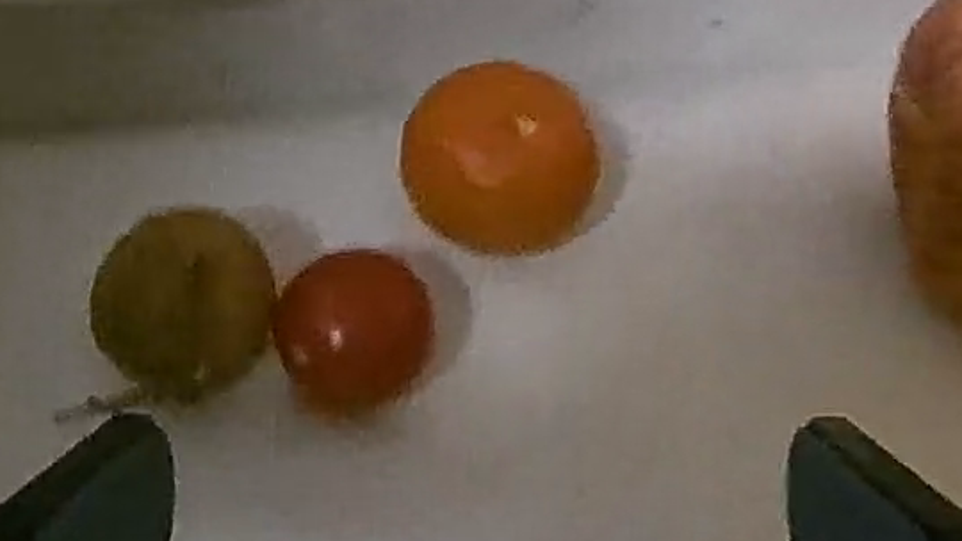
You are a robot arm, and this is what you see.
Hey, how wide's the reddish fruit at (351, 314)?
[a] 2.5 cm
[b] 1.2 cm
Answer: [a]
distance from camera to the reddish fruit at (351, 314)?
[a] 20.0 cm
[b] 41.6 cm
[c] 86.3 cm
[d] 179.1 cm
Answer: [a]
